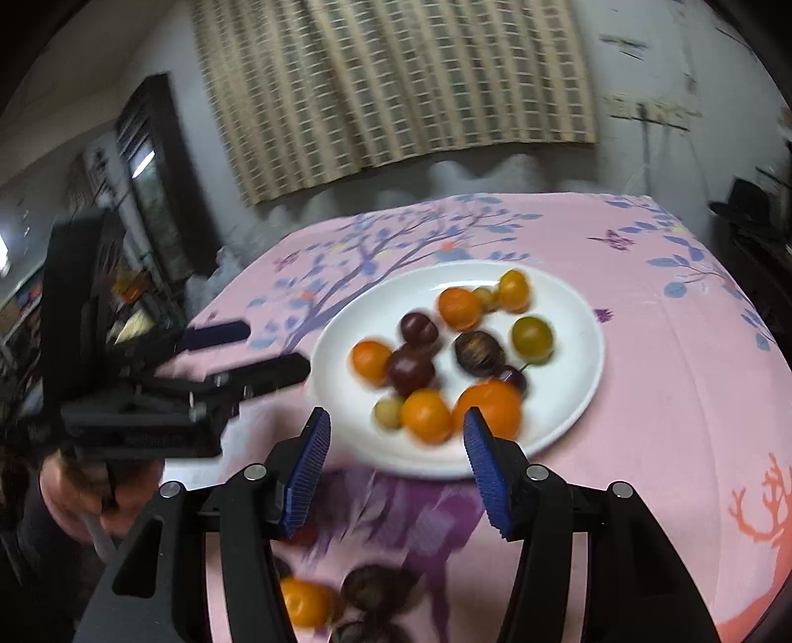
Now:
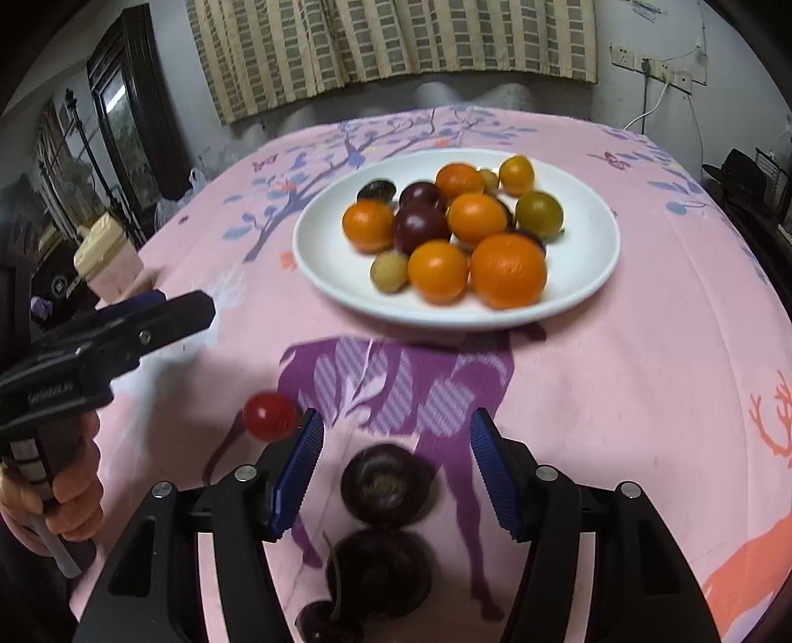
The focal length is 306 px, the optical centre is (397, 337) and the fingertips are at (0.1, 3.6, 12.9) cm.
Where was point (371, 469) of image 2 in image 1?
[364, 579]
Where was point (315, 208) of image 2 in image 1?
[327, 338]
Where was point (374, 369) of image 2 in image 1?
[376, 495]
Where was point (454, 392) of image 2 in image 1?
[437, 519]
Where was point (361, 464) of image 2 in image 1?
[356, 576]
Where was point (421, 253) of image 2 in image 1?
[413, 403]
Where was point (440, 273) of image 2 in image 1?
[428, 424]
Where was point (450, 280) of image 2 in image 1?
[437, 429]
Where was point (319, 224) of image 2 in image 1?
[331, 355]
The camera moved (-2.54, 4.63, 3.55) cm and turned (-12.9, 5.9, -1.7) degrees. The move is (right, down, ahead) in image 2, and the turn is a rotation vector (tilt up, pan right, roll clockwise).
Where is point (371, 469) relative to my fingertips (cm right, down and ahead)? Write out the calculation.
In image 1: (364, 579)
Lens distortion: too large to triangulate
Depth by eye ≈ 11.4 cm
Right of the camera ≈ -1.1 cm
Down from the camera ≈ 5.3 cm
Offset = (right, down, depth) - fingertips = (-1.1, 5.3, 11.4) - (0.1, 3.6, 12.9) = (-1.2, 1.7, -1.5) cm
Would closing now pinch that exact spot? maybe
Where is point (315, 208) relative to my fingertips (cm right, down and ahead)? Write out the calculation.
In image 1: (327, 338)
Lens distortion: too large to triangulate
Depth by eye ≈ 24.9 cm
Right of the camera ≈ -7.4 cm
Down from the camera ≈ -11.5 cm
Offset = (right, down, depth) - fingertips = (-7.4, -11.5, 24.9) - (0.1, 3.6, 12.9) = (-7.5, -15.1, 12.0) cm
Would closing now pinch that exact spot? no
